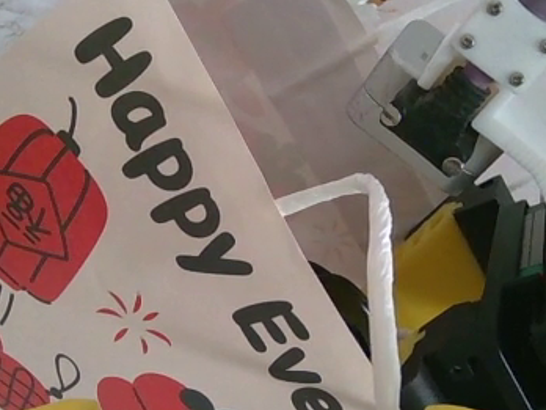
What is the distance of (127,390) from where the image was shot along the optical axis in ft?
0.631

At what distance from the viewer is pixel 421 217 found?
0.856 ft

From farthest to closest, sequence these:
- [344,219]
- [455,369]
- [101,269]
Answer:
[344,219]
[101,269]
[455,369]

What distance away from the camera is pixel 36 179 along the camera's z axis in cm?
17.0

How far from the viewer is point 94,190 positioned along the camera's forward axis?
16.3 cm

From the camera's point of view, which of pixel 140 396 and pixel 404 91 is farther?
pixel 140 396

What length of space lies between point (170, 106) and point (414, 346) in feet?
0.290

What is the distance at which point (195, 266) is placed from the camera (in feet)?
0.531

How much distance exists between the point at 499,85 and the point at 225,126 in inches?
2.54

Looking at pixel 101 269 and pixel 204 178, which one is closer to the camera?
pixel 204 178

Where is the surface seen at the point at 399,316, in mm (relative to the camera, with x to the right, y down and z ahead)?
(53, 46, 255)

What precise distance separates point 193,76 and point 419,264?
0.135 metres

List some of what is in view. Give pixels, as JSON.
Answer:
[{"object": "white cord handle", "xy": [386, 340]}]

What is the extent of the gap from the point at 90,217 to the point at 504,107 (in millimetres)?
111

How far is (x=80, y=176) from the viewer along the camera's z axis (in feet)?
0.534

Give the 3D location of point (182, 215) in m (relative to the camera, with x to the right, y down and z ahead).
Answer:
(-0.023, 0.003, 0.156)

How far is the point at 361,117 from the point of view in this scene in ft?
0.536

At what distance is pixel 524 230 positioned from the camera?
18.2 centimetres
